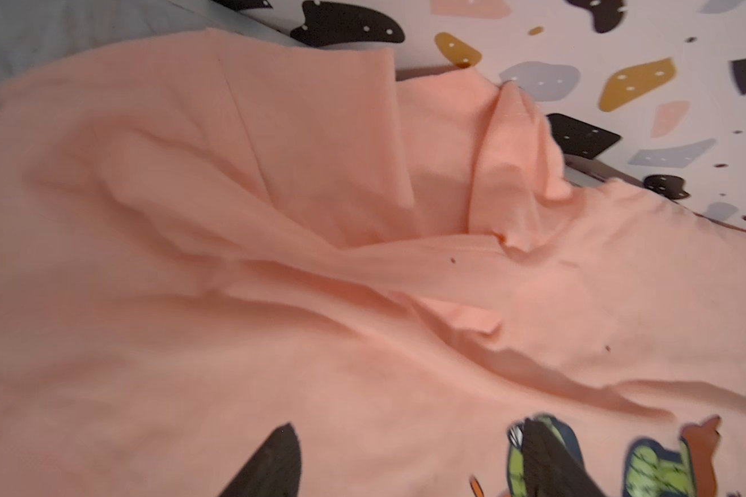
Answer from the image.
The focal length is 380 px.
| fingertip plane to the peach cloth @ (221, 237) | 6 cm |
| wrist image vertical delta from the gripper axis to the peach cloth | Up: 2 cm |
| lateral gap from the jaws to the peach cloth | Left: 7 cm |
